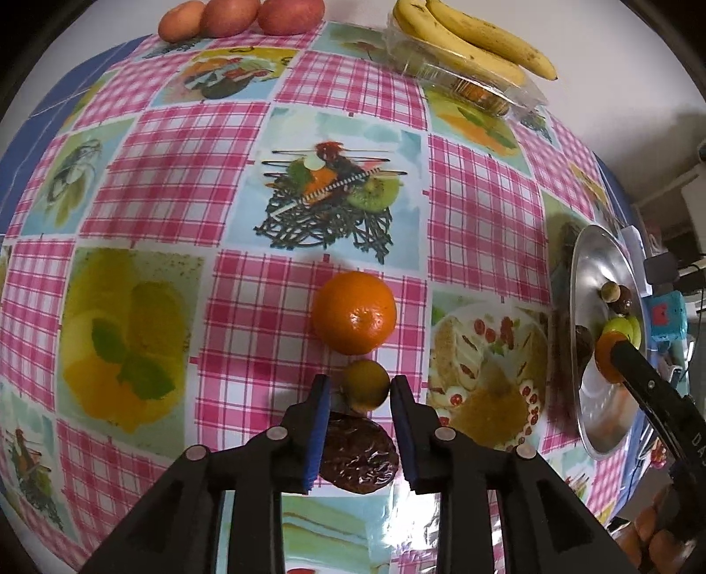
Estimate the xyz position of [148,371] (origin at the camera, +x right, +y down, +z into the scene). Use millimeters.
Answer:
(-114, 33, 113)

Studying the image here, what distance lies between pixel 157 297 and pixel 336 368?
0.11 meters

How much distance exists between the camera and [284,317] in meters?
0.14

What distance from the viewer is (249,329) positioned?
0.13 metres

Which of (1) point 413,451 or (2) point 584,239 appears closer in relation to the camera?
(1) point 413,451

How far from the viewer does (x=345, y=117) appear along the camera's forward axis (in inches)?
6.54

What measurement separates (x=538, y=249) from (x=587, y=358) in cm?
10.2

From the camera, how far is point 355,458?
0.341 feet

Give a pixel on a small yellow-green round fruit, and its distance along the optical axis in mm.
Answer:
[366, 383], 118 mm

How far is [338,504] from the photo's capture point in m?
0.12

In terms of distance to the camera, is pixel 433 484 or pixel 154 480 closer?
pixel 433 484

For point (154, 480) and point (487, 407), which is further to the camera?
point (487, 407)

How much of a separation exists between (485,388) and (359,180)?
0.16 meters

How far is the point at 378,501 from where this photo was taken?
5.12 inches

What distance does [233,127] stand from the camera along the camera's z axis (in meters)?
0.15

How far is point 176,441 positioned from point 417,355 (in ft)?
0.48

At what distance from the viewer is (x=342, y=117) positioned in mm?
166

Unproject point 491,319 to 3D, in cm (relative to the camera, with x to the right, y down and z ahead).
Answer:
(9.1, 0.6, 16.8)
